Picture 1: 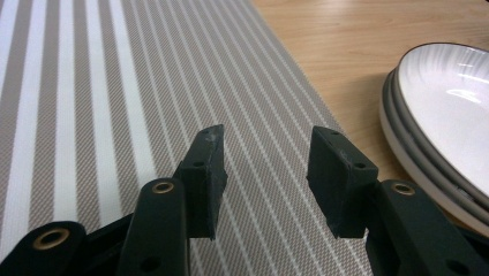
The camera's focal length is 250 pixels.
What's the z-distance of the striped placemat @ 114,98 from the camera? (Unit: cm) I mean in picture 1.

19.2 centimeters

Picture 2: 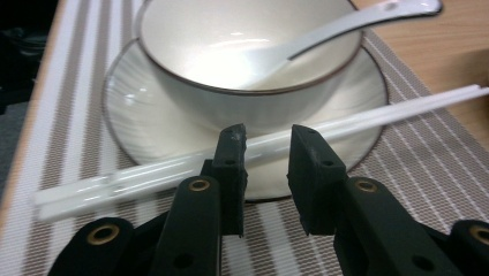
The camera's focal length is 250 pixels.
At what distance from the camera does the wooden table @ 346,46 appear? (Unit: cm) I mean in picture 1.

29.3 centimeters

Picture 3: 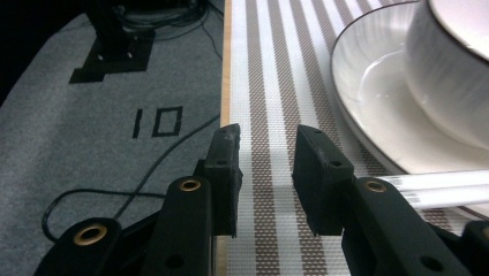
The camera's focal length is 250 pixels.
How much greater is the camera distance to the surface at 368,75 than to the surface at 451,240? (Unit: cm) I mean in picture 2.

11.3 centimeters

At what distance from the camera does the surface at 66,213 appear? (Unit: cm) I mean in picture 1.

13.9 centimeters

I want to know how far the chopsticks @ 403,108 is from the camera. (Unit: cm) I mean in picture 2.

14.2 centimeters

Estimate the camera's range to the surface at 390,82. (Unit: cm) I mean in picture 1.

19.5 centimeters

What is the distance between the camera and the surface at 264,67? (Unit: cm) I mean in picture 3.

20.2 centimeters

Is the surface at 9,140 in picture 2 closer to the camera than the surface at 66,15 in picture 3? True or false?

True

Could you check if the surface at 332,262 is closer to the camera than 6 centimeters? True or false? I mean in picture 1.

False

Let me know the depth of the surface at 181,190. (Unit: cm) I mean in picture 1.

6.8 centimeters

